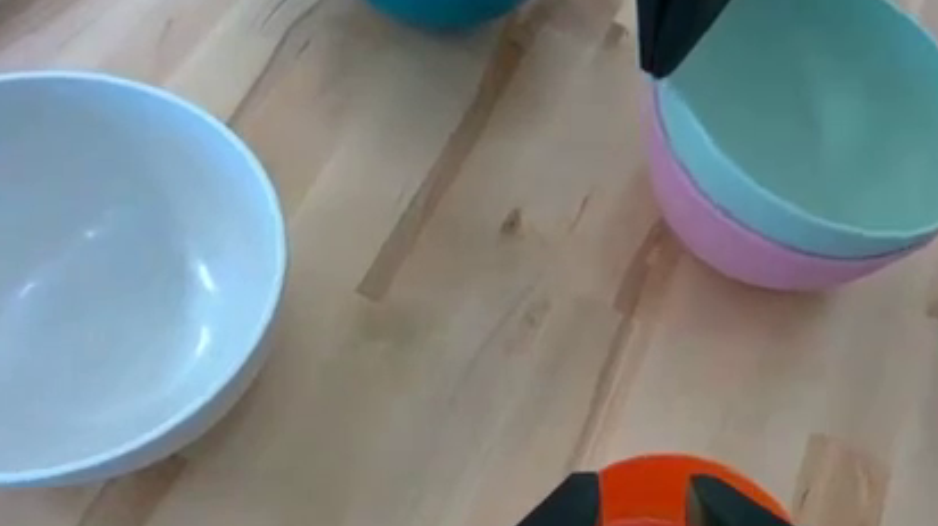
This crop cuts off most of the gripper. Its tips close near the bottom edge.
| the pink bowl at pixel (x=741, y=231) from gripper fingertips | 226 mm |
